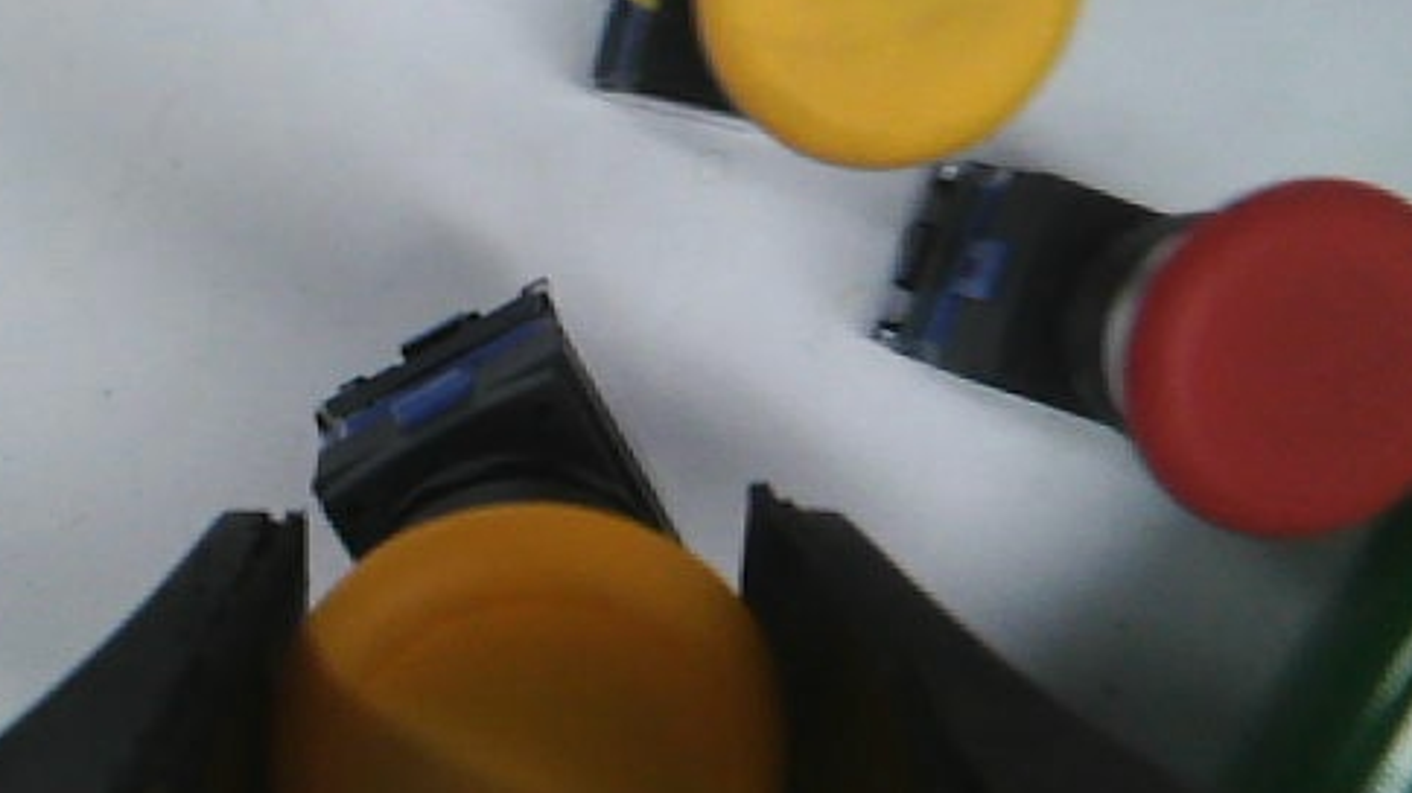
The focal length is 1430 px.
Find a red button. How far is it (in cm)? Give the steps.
Location: (1290, 336)
Endpoints: (1288, 185), (1288, 534)
Size in pixels = 534 - 185 = 349 px
True size ~ 3.6 cm
Depth = focal length * true size / size in pixels = 1430 * 3.6 / 349 = 14.8 cm
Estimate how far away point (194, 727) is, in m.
0.086
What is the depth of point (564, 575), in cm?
10.1
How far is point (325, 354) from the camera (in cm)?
21.0
